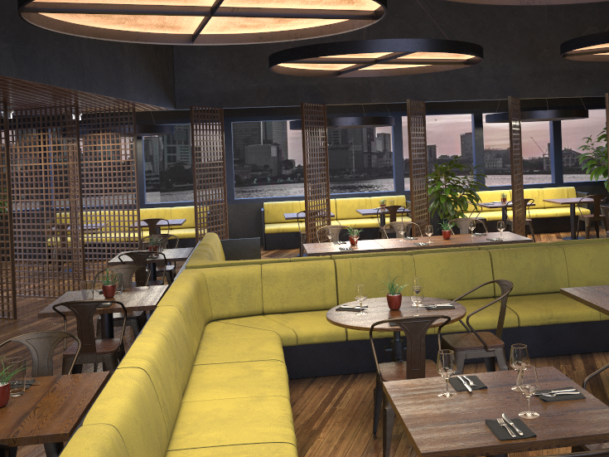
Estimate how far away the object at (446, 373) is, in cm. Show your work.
Endpoints: (445, 349), (447, 397)
True size: about 22.8 cm
Apparent size = sqrt((447 - 445)^2 + (397 - 349)^2) = 48 px
Focal length: about 730 px
Distance = focal length * true size / apparent size = 730 * 22.8 / 48 = 346.8 cm
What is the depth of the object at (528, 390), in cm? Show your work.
Endpoints: (527, 365), (529, 418)
True size: about 23.1 cm
Apparent size = sqrt((529 - 527)^2 + (418 - 365)^2) = 53 px
Distance = focal length * true size / apparent size = 730 * 23.1 / 53 = 318.2 cm
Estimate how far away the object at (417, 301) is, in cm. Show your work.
Endpoints: (417, 285), (415, 313)
True size: about 19.9 cm
Apparent size = sqrt((417 - 415)^2 + (313 - 285)^2) = 28 px
Distance = focal length * true size / apparent size = 730 * 19.9 / 28 = 518.8 cm
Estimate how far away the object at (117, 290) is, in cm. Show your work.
Endpoints: (101, 291), (131, 287)
True size: about 26.5 cm
Apparent size = sqrt((131 - 101)^2 + (291 - 287)^2) = 30 px
Distance = focal length * true size / apparent size = 730 * 26.5 / 30 = 644.8 cm
